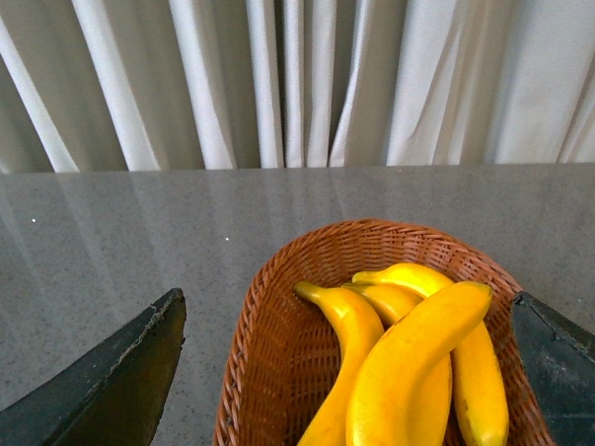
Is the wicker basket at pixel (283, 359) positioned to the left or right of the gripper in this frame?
Left.
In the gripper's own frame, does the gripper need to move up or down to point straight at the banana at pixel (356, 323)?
Down.
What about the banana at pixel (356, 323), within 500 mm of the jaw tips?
Yes.
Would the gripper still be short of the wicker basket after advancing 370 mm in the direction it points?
No.
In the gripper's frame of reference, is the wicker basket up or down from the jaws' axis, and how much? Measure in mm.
Down by 208 mm.
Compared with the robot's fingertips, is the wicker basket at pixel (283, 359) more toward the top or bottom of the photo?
Bottom.
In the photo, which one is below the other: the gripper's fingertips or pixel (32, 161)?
The gripper's fingertips.
